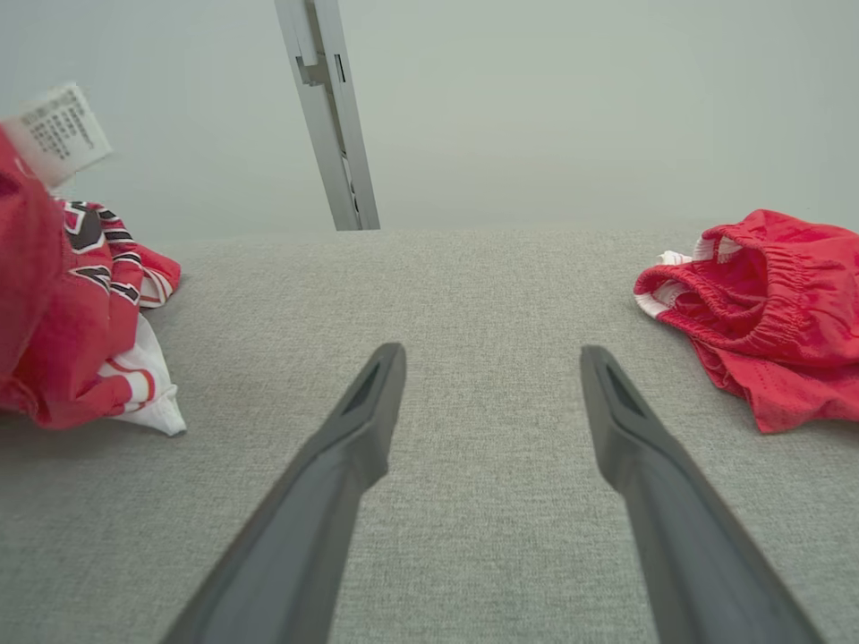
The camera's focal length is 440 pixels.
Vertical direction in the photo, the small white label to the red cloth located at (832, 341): down.
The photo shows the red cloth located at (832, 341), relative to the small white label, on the right.
